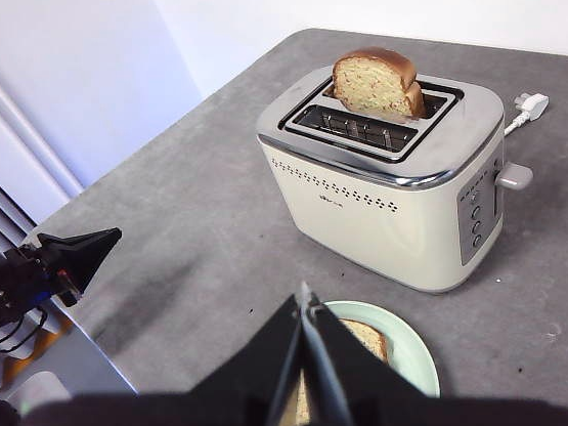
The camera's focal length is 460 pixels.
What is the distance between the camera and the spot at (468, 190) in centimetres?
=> 40.7 cm
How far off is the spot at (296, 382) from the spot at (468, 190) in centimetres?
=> 34.2 cm
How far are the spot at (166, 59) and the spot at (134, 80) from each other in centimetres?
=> 13.0 cm
